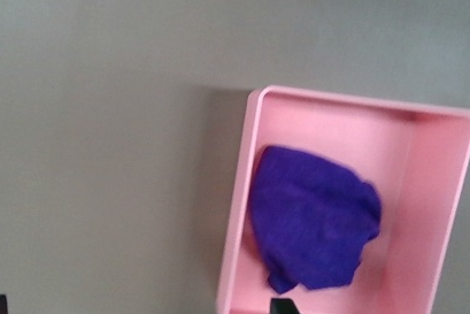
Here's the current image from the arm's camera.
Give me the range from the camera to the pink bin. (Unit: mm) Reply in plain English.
Estimated at 579 mm.
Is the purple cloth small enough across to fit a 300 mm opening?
Yes
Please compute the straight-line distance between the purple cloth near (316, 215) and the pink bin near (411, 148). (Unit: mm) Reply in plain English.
Straight line: 157 mm.
